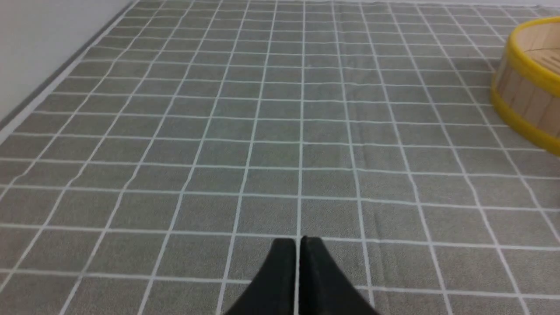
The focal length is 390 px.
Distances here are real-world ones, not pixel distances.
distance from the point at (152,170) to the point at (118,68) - 21.5 centimeters
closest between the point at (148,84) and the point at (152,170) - the point at (152,170)
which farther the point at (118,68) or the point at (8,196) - the point at (118,68)
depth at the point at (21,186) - 33.6 centimeters
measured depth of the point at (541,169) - 35.7 centimeters
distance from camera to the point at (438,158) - 36.9 centimeters
